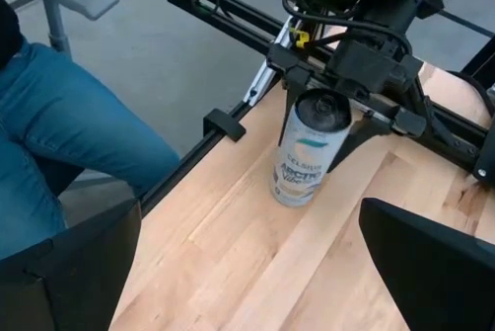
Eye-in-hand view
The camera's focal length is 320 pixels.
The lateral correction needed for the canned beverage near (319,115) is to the right.
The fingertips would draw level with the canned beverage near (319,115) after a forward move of 7.4 inches.
